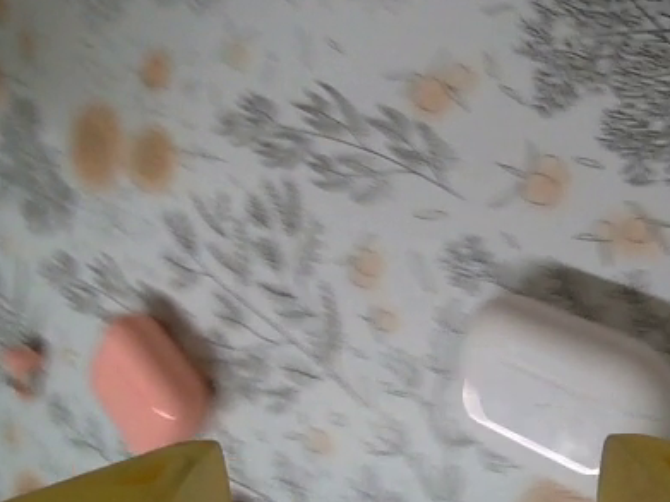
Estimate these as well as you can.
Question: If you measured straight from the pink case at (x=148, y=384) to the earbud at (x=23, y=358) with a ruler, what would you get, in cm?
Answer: 11.1 cm

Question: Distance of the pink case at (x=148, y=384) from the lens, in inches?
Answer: 10.7 in

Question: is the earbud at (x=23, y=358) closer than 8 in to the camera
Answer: no

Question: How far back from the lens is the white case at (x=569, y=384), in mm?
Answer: 167 mm

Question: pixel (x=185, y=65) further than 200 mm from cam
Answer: yes

